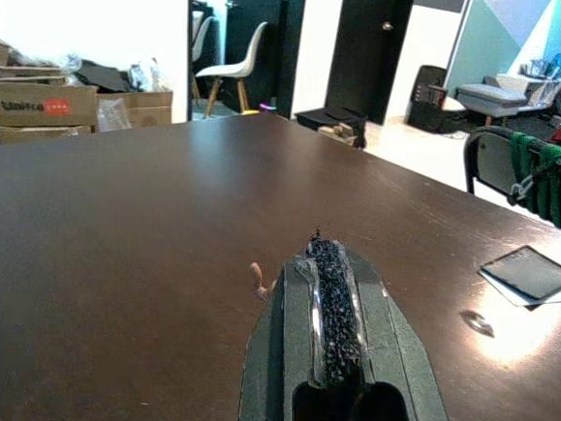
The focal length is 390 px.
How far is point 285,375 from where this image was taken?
0.068 m

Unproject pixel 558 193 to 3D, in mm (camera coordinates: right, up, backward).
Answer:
(505, 32, -706)

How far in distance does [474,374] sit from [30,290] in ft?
1.050

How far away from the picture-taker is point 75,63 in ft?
4.841

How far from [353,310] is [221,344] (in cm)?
20.5

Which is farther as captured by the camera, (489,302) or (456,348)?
(489,302)

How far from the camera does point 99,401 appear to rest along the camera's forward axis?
22.0cm

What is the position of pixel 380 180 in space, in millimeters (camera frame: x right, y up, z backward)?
(140, 42, -551)

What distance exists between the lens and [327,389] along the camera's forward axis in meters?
0.068

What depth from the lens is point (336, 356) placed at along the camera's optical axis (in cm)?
7.2

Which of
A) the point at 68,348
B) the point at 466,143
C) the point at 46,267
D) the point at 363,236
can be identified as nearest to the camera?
the point at 68,348

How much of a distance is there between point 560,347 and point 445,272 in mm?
103

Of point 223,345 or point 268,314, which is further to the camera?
point 223,345

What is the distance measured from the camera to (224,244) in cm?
37.0

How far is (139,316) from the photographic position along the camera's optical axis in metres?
0.278

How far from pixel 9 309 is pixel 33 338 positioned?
3.7 cm

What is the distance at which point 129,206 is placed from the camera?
0.411 m

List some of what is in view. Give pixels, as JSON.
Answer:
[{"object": "white chair", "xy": [238, 66]}]
